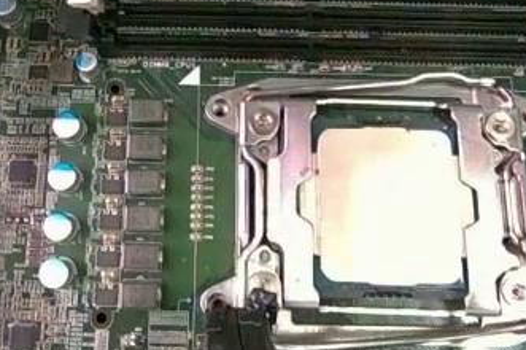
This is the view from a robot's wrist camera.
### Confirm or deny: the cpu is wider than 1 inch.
Yep.

